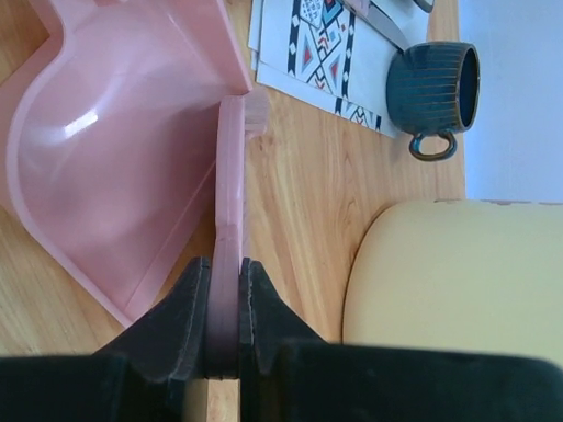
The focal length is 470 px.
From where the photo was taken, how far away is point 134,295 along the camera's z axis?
22.2 centimetres

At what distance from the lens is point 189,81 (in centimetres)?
24.0

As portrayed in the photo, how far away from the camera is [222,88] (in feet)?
0.856

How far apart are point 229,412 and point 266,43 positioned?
232 mm

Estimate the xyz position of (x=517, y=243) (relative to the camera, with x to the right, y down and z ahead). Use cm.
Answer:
(16.8, 2.4, 36.1)

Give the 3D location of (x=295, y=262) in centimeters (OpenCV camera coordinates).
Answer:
(0.9, 3.7, 34.6)

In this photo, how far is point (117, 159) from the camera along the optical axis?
207mm

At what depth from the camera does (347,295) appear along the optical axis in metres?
0.415

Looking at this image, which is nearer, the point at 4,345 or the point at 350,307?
the point at 4,345

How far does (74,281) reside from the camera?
0.635ft

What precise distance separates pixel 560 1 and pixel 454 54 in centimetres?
26.1

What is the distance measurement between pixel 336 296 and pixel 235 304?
11.68 inches

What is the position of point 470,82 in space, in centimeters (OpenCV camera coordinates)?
(17.4, -12.0, 46.4)

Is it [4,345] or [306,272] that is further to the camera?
[306,272]

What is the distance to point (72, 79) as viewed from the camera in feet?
0.606

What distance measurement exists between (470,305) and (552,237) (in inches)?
2.91

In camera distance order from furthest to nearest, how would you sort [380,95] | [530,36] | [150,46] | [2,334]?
[530,36] → [380,95] → [150,46] → [2,334]

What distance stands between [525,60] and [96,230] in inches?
23.79

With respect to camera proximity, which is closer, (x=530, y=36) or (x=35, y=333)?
(x=35, y=333)

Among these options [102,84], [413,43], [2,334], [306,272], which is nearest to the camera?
[2,334]

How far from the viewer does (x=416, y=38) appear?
1.604 feet

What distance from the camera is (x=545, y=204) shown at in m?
0.399

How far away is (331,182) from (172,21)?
0.193m
